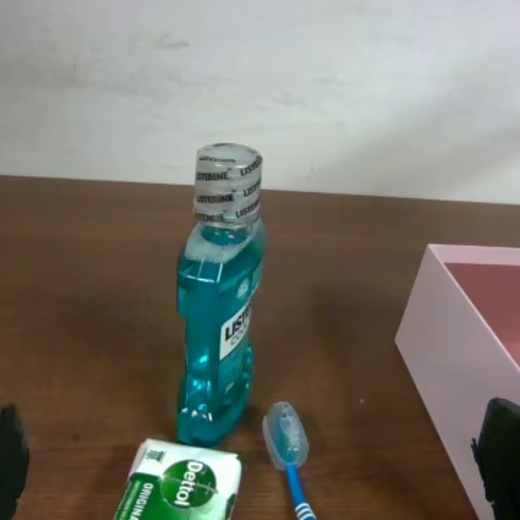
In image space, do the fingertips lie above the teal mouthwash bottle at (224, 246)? no
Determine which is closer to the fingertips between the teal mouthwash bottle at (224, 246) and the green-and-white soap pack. the teal mouthwash bottle
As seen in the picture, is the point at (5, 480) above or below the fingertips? below
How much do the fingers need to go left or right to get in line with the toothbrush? right by 1.5 centimetres
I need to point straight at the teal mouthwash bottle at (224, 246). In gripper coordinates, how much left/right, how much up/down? left by 1.5 centimetres; down by 2.0 centimetres
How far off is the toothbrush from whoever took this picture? about 27.6 centimetres
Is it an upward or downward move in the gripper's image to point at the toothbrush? down
